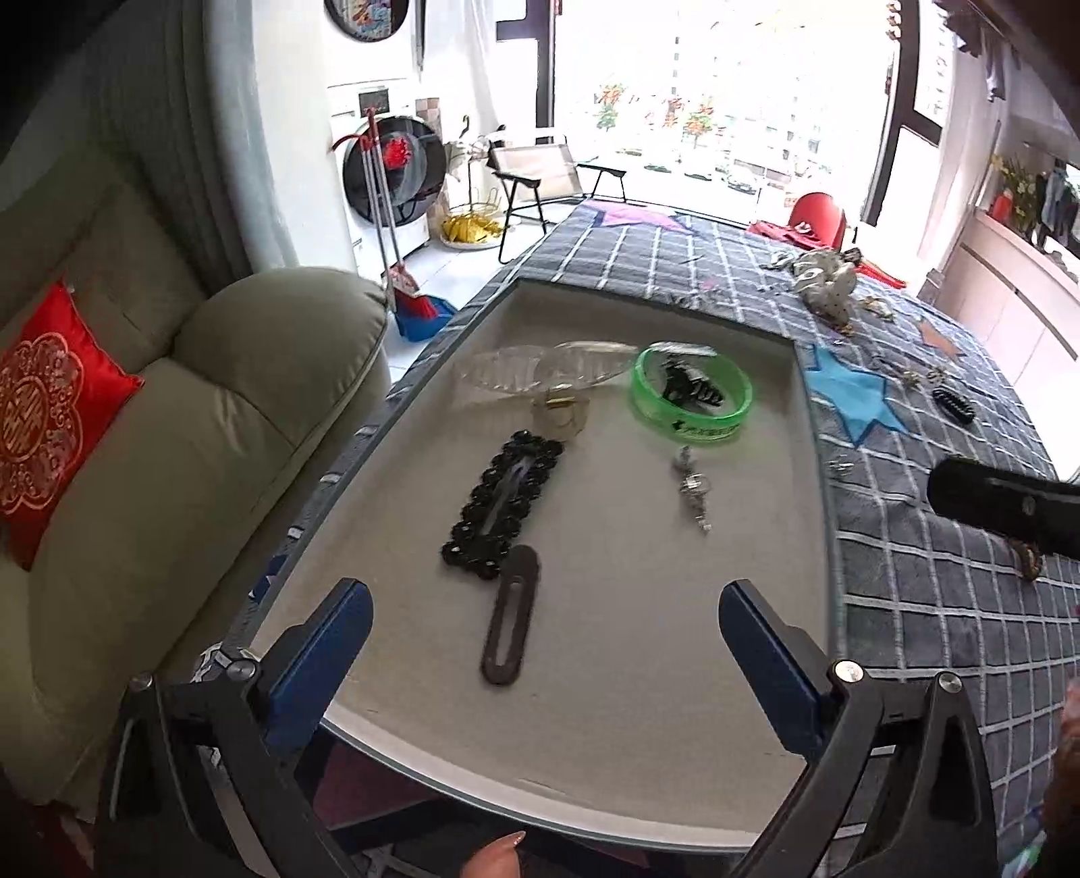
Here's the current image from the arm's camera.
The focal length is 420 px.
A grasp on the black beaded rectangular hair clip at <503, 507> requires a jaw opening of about 0.029 meters.
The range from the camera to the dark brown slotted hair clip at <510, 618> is 0.159 meters.
